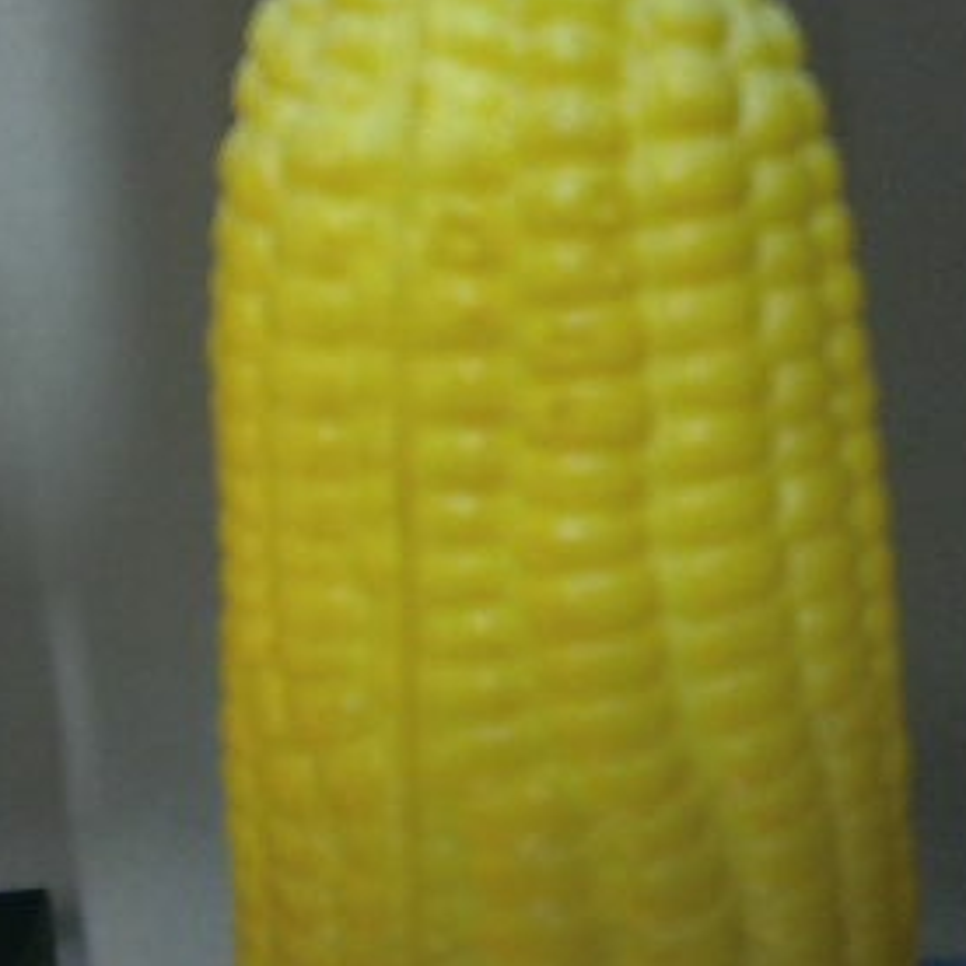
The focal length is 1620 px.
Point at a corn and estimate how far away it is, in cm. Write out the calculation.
Pixel: (568, 750)
Opposite edges: (211, 344), (858, 321)
Span in pixels = sqrt((858 - 211)**2 + (344 - 321)**2) = 647 px
Actual span ~ 4.2 cm
Distance from the camera = focal length * actual span / span in pixels = 1620 * 4.2 / 647 = 10.5 cm
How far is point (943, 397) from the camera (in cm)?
13.9
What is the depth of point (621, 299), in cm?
9.5
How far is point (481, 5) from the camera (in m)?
0.093
